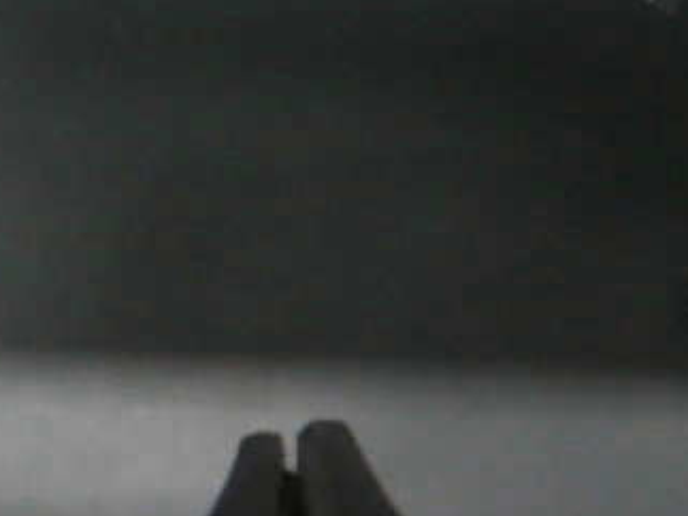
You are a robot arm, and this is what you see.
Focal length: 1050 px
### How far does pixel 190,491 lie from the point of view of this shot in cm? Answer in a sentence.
I'd estimate 106.1 cm.

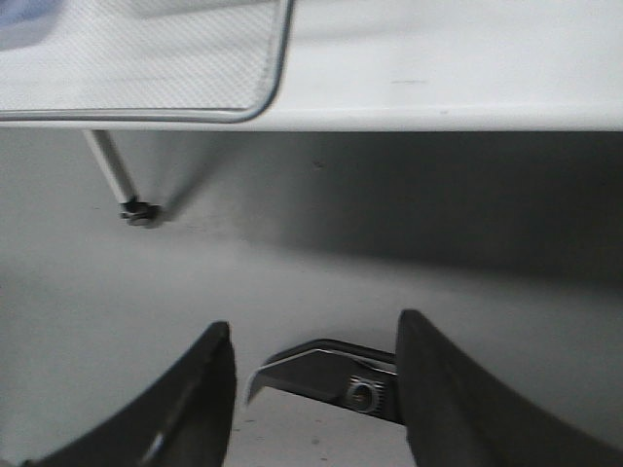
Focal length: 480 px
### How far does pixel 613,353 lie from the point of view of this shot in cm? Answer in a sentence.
I'd estimate 85.0 cm.

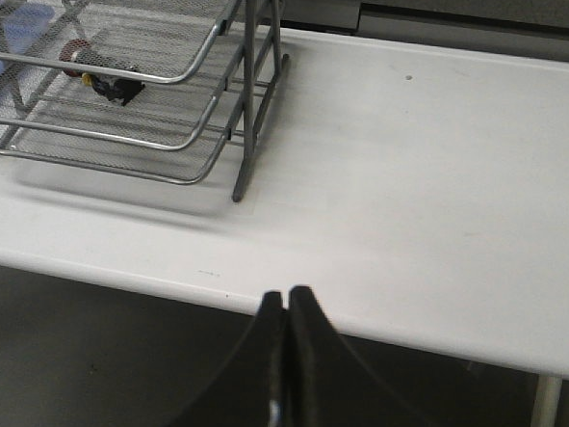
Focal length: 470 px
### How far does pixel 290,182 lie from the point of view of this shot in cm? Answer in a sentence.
I'd estimate 53.8 cm.

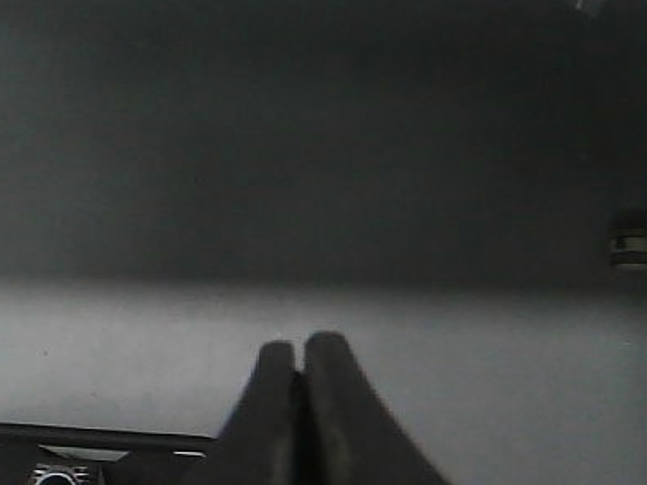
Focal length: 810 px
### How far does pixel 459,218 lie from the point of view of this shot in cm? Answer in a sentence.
I'd estimate 108.9 cm.

